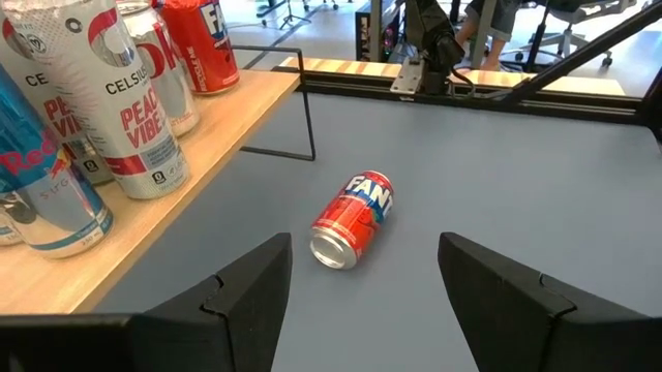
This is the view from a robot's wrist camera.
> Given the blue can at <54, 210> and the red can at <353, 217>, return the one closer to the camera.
the blue can
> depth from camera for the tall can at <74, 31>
18.6 centimeters
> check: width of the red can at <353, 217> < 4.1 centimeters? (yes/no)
no
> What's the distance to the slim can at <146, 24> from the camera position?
28.1 centimeters
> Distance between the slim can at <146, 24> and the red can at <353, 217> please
26.2 centimeters
